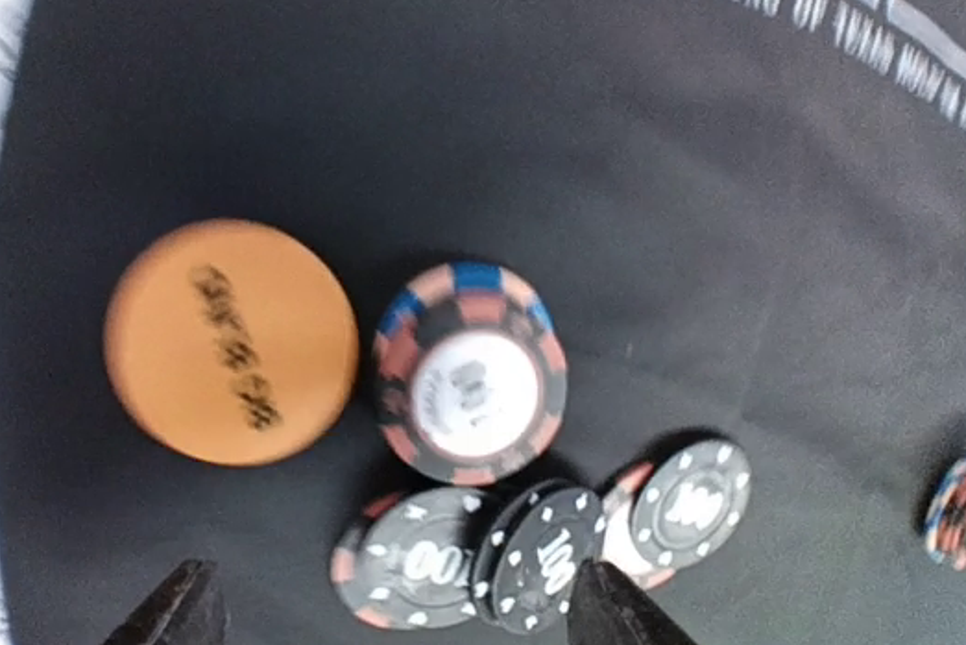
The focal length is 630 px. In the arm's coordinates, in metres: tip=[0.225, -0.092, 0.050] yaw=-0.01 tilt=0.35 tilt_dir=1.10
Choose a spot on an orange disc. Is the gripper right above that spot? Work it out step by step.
Orange disc: pixel (231, 329)
Where the gripper would land: (370, 489)
Offset right in the picture ≈ -0.027 m
Offset up in the picture ≈ 0.039 m
Picture right, in the arm's axes = (cos(yaw), sin(yaw)) = (cos(-0.01), sin(-0.01)) = (1.000, -0.010)
Picture up, in the arm's axes = (-sin(yaw), cos(yaw)) = (0.010, 1.000)
Move = offset right × picture right + offset up × picture up = -0.027 × (1.000, -0.010) + 0.039 × (0.010, 1.000) = (-0.027, 0.039) m
Goal = tip + move = (0.225, -0.092) + (-0.027, 0.039) = (0.198, -0.053) m
Distance to move = √((-0.027)² + 0.039²) = 0.047 m
Lined up (within 0.02 m)? 0.047 ≥ 0.02, so no
